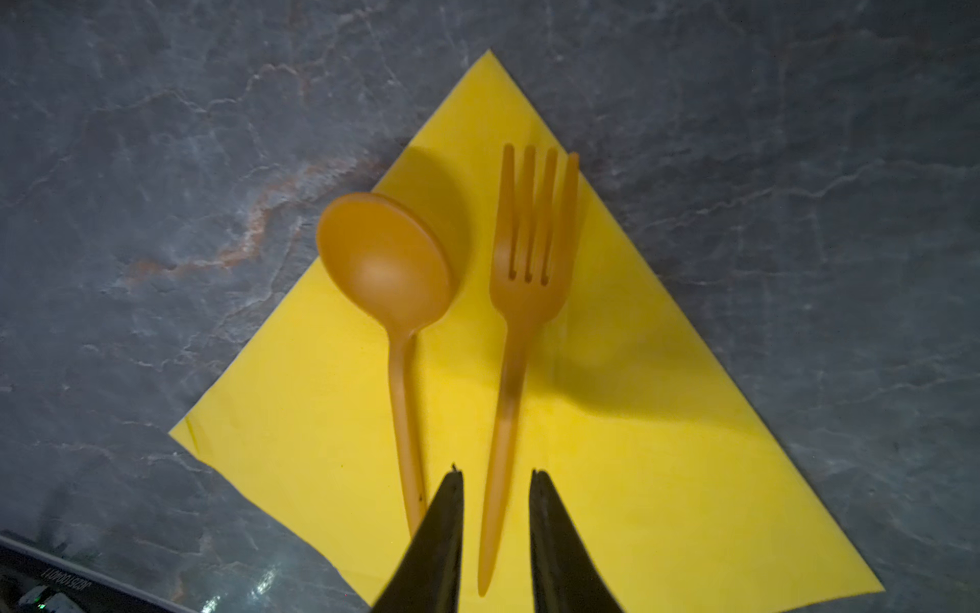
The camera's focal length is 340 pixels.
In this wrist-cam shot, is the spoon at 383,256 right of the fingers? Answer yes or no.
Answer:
No
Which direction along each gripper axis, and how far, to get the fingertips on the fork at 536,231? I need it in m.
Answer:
Right: 0.013 metres, then up: 0.059 metres, then forward: 0.033 metres
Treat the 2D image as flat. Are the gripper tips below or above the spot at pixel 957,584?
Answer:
Above
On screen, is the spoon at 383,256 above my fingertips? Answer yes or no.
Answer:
Yes
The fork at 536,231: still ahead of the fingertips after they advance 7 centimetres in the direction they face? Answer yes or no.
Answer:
No
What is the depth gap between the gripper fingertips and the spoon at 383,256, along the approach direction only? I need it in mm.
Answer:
Roughly 31 millimetres
